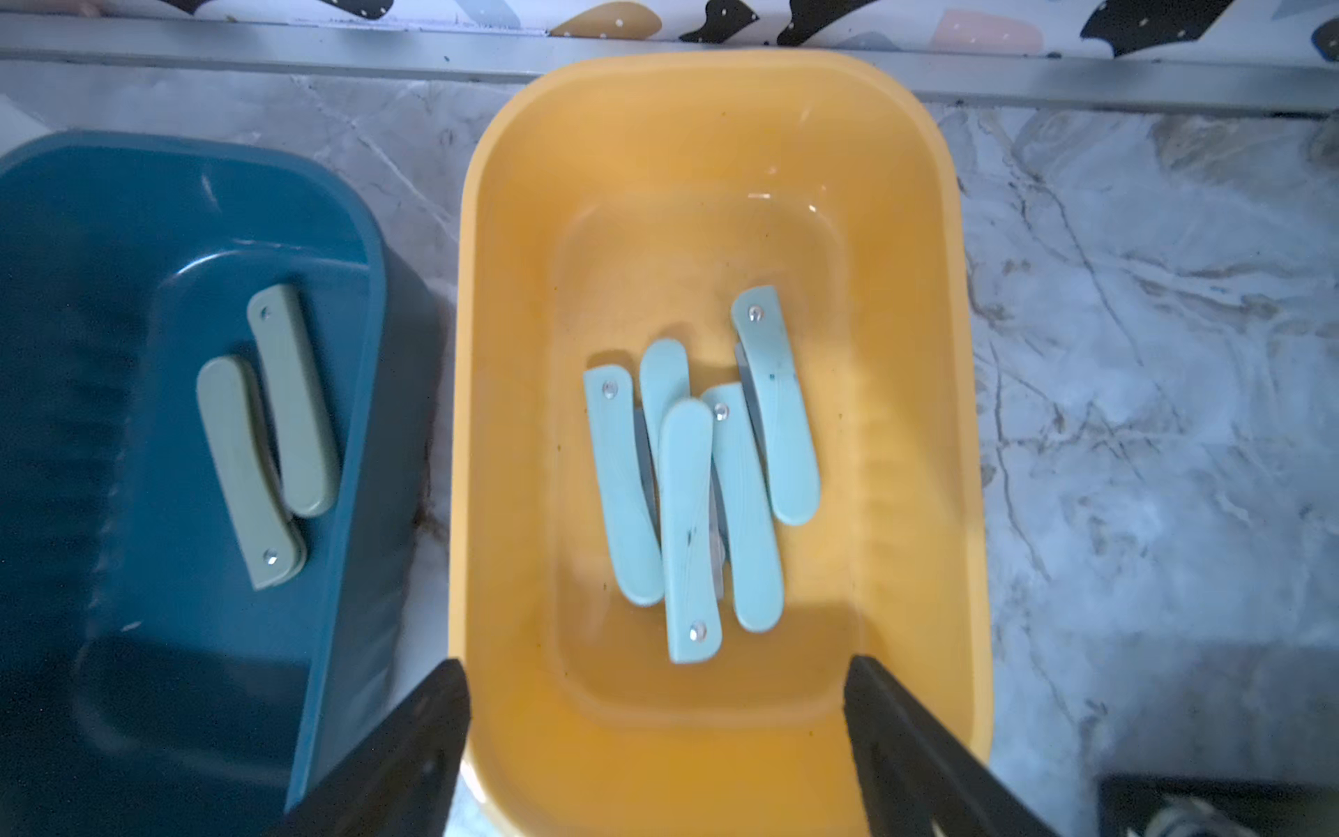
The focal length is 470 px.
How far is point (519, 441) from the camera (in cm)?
18.6
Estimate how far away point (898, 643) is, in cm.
18.0
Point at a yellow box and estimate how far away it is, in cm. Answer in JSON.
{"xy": [667, 181], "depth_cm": 21.3}
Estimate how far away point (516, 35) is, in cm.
25.5
